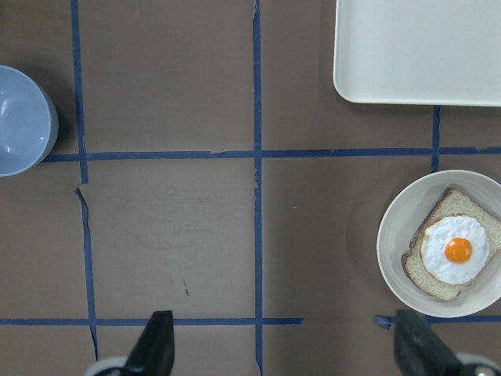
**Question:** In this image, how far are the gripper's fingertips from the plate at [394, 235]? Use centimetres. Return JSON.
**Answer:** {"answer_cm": 38.2}

